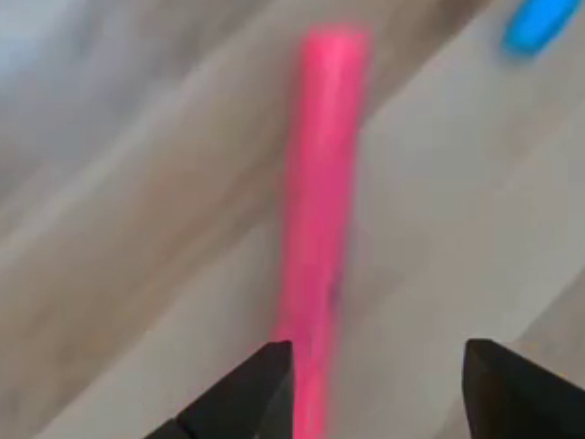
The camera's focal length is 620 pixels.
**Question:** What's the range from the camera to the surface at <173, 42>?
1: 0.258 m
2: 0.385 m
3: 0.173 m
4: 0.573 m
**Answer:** 3

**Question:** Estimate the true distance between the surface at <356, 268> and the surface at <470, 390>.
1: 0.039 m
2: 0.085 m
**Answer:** 2

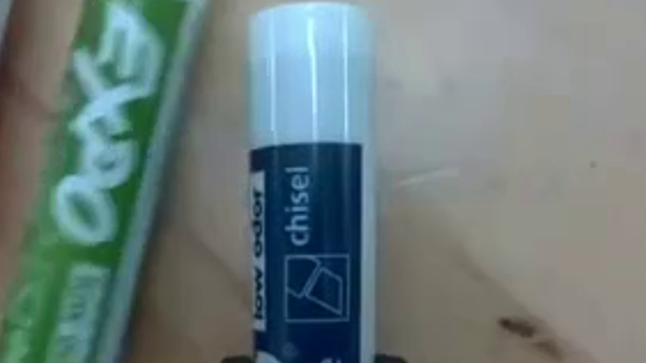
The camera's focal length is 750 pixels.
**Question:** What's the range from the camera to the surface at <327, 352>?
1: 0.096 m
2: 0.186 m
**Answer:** 1

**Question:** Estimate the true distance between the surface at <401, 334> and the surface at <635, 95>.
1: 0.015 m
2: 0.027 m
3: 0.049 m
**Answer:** 3

